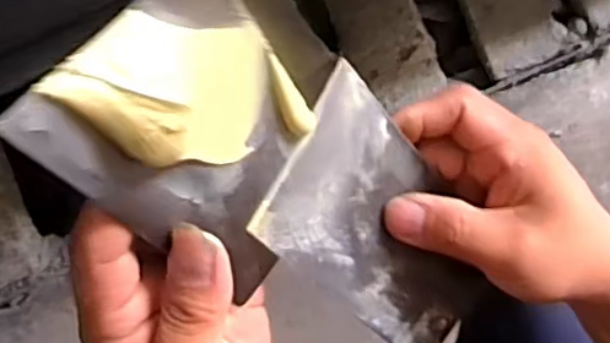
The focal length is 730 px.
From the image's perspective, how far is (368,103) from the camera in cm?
29.2

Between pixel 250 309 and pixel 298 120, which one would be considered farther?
pixel 250 309

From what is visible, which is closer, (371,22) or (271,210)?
(271,210)

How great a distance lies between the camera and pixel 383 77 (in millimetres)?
985

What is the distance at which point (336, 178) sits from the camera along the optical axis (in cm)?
29.4

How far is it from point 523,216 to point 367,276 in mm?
72

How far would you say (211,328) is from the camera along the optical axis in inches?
9.69

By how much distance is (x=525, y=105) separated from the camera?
88.3 centimetres

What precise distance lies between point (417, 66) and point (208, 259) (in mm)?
765

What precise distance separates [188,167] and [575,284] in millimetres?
180

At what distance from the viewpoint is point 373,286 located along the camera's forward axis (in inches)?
12.53

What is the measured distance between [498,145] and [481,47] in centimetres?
69.7

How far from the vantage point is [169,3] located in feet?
0.681

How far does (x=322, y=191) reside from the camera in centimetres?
29.2

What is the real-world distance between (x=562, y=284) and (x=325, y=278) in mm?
106

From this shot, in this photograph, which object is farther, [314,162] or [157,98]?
[314,162]

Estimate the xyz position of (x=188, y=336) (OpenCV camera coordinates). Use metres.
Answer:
(-0.039, 0.056, 0.245)

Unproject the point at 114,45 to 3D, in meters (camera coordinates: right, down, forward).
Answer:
(-0.049, -0.032, 0.198)

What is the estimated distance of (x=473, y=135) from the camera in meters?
0.303

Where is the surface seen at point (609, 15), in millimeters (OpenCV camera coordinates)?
(405, -208, 947)

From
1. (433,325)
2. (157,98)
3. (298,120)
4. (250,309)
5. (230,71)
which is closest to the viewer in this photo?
(157,98)

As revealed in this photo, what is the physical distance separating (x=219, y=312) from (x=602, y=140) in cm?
74.0

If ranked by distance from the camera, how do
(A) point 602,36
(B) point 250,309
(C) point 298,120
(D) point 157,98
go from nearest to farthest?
(D) point 157,98
(C) point 298,120
(B) point 250,309
(A) point 602,36
